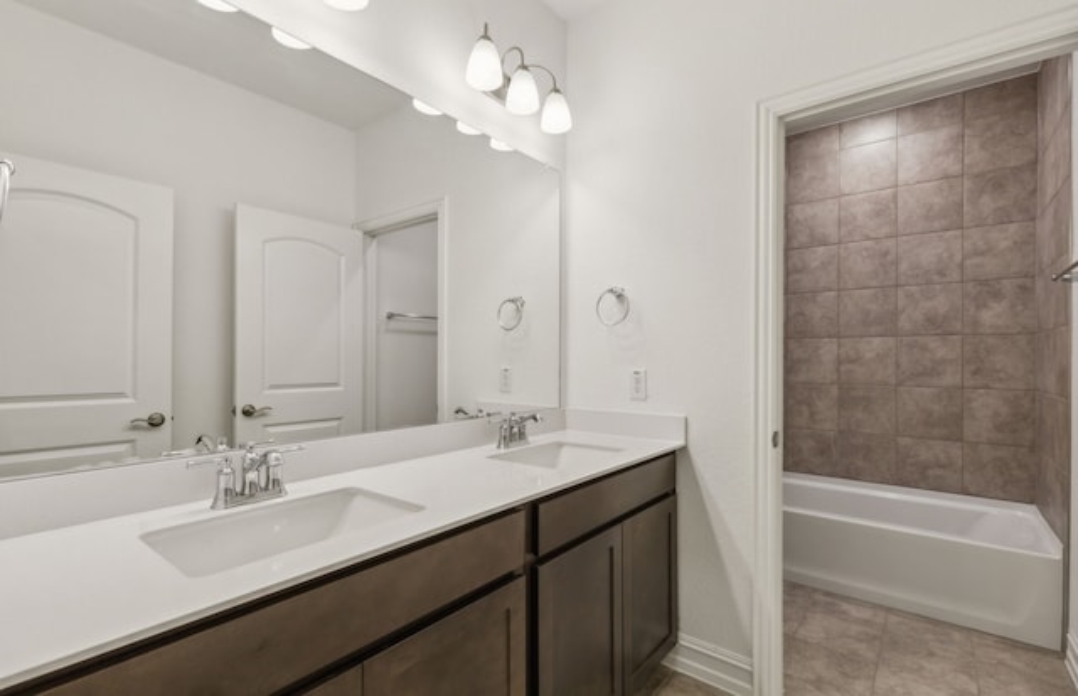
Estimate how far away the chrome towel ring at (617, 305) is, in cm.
214.3
